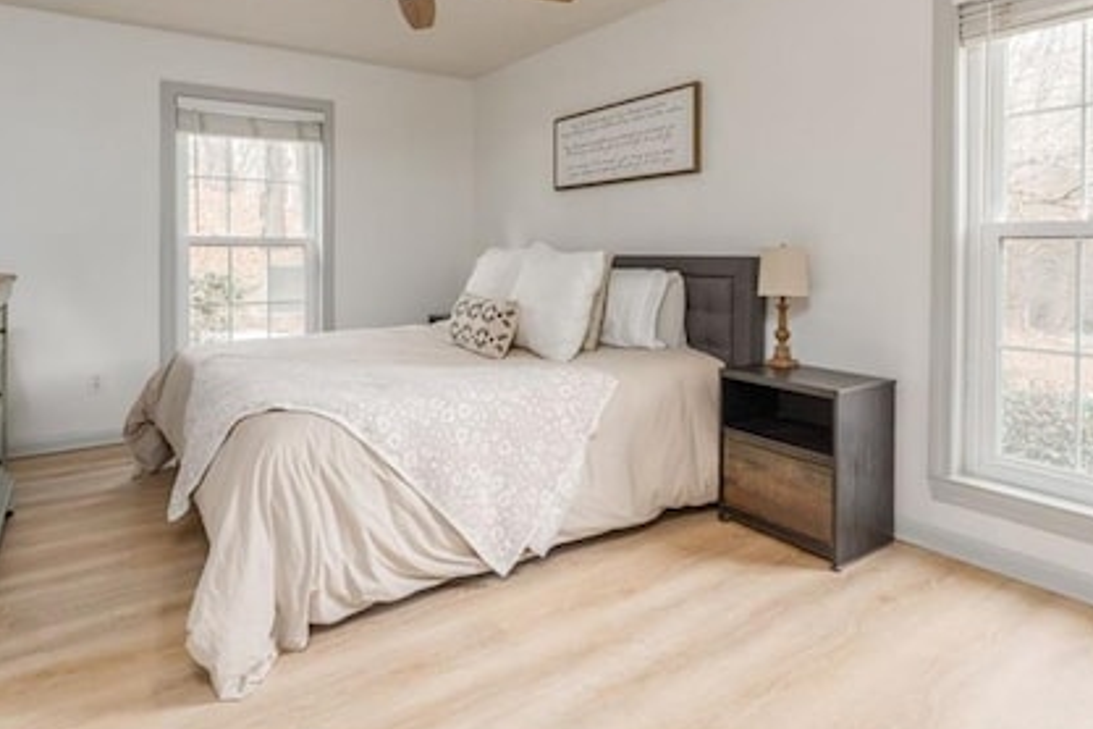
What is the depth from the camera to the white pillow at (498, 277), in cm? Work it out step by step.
Edges: (463, 293), (525, 250)
Real span across the view ≈ 40.0 cm
Span in the image = √((525 − 463)² + (293 − 250)²) = 75 px
Focal length ≈ 730 px
Depth = focal length × real span / span in the image = 730 × 40.0 / 75 = 389.3 cm
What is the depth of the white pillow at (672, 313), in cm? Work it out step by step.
Edges: (672, 270), (672, 348)
Real span across the view ≈ 37.1 cm
Span in the image = 348 − 270 = 78 px
Depth = focal length × real span / span in the image = 730 × 37.1 / 78 = 347.2 cm
